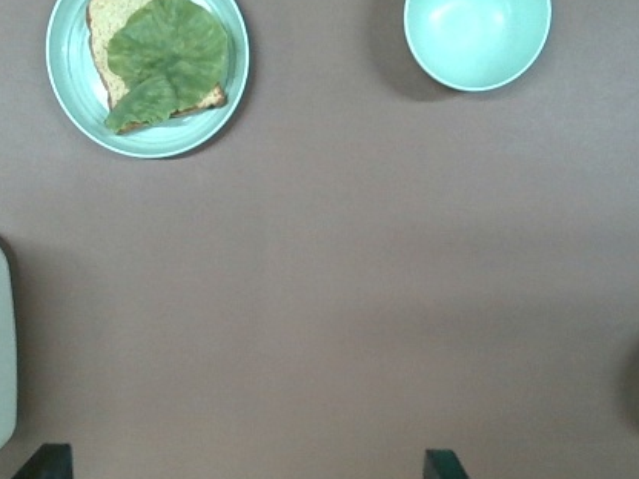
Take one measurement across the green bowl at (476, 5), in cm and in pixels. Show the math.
Real size: about 13.5 cm
Opposite edges: (404, 13), (550, 13)
Apparent size = 550 - 404 = 146 px
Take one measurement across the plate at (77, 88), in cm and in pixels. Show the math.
Real size: about 19.7 cm
Opposite edges: (46, 52), (248, 52)
Apparent size = 248 - 46 = 202 px
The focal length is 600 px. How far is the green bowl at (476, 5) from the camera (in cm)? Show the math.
Distance = focal length * real size / apparent size = 600 * 13.5 / 146 = 55.5 cm
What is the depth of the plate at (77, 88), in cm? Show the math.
Distance = focal length * real size / apparent size = 600 * 19.7 / 202 = 58.5 cm
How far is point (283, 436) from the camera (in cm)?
66.6
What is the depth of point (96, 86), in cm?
59.5
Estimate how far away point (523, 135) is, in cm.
61.1
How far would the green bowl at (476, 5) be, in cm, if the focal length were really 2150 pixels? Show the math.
Distance = focal length * real size / apparent size = 2150 * 13.5 / 146 = 198.8 cm
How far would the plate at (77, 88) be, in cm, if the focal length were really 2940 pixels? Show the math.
Distance = focal length * real size / apparent size = 2940 * 19.7 / 202 = 286.7 cm
